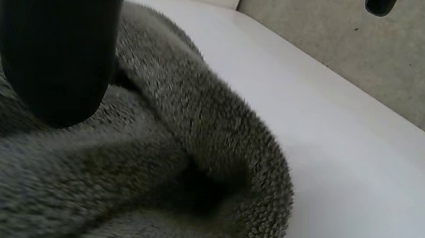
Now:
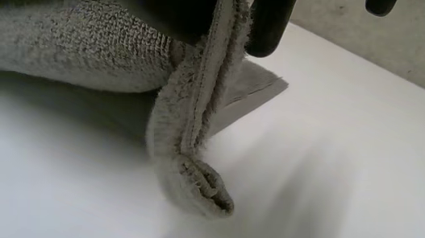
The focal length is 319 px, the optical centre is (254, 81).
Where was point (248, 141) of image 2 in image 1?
out of view
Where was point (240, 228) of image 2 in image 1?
out of view
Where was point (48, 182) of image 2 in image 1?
out of view
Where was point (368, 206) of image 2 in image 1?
out of view
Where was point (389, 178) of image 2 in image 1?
out of view
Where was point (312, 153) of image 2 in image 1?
out of view
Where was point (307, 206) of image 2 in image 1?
out of view
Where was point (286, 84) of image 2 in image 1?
out of view
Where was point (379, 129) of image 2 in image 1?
out of view
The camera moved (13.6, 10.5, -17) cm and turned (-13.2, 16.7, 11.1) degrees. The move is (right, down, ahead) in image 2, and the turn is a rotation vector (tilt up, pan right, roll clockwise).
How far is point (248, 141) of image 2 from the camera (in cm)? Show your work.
Match in image 1: out of view, so can't triangulate
Depth ≈ 36.4 cm
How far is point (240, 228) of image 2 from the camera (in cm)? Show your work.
Match in image 1: out of view, so can't triangulate
Depth ≈ 27.4 cm
